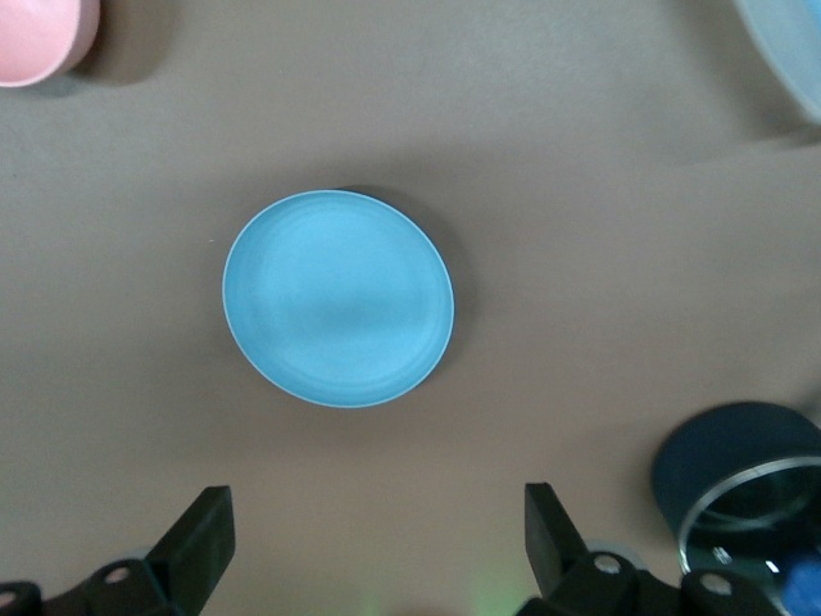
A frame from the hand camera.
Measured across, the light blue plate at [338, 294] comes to 200 millimeters.
